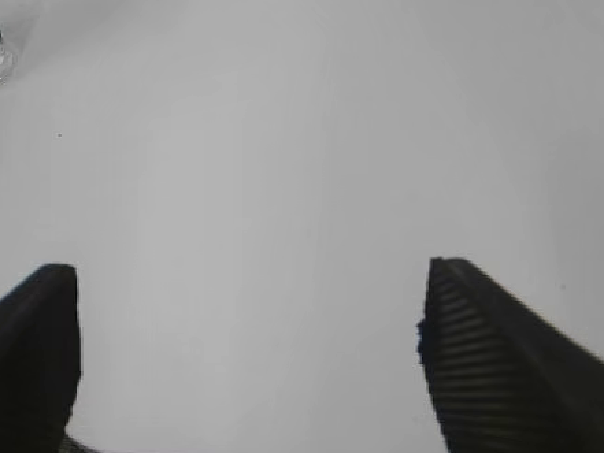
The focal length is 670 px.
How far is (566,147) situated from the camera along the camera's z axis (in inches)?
17.50

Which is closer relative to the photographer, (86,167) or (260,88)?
(86,167)

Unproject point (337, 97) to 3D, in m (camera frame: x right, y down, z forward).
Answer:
(0.024, -0.088, 0.454)

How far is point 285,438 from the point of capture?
33.7 cm

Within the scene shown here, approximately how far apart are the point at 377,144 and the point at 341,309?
0.393 ft

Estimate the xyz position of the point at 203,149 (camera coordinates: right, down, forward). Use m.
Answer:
(-0.063, -0.049, 0.424)

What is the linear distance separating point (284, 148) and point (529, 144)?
0.159 m

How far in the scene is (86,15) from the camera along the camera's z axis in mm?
481

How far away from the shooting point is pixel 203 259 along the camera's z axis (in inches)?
15.11

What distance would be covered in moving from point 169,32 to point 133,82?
55 mm

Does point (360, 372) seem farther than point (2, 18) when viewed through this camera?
No

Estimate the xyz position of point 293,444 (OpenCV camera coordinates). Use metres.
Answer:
(-0.004, 0.105, 0.336)

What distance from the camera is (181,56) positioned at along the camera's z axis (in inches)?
18.34

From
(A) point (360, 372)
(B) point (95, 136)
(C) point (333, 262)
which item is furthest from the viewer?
(B) point (95, 136)

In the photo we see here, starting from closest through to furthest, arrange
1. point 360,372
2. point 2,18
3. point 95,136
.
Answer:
point 360,372
point 95,136
point 2,18

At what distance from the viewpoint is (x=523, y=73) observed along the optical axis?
47.7 centimetres

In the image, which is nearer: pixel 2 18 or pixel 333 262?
pixel 333 262

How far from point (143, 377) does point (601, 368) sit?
0.291m

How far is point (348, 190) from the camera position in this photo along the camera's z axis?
415mm

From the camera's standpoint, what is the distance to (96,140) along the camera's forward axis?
422 mm

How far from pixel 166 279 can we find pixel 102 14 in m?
0.228

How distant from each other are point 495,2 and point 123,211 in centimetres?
32.5

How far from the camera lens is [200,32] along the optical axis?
480 millimetres
